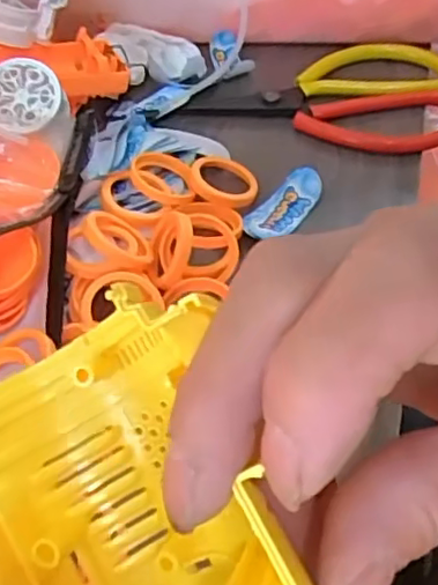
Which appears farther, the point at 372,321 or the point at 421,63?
the point at 421,63

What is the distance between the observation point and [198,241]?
0.315m

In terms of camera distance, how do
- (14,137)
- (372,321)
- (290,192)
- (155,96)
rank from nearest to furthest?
(372,321)
(14,137)
(290,192)
(155,96)

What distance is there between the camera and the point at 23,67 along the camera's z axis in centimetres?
31.0

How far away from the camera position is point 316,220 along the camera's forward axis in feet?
1.142

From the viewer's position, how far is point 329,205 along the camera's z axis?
35.0 cm

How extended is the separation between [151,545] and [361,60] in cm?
34.5

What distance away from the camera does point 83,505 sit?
153mm

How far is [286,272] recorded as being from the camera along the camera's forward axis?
113 mm

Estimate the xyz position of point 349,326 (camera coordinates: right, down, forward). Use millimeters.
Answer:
(18, 5, 100)

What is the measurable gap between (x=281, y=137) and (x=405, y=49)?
9.8cm

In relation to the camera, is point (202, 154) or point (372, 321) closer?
point (372, 321)

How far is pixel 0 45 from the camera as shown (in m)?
0.346

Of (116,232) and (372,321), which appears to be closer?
(372,321)

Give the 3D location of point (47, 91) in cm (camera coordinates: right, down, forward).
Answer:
(-7.6, -8.9, 30.9)

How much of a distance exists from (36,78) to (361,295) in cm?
25.1

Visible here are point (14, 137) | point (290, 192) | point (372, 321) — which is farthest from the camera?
point (290, 192)

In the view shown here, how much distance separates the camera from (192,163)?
35.7 centimetres

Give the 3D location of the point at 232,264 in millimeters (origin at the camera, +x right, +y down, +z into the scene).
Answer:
(6, -13, 316)

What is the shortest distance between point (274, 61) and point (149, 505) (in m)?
0.348

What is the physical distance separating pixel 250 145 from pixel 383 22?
0.112 metres

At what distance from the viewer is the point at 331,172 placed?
0.369m

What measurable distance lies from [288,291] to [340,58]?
337mm
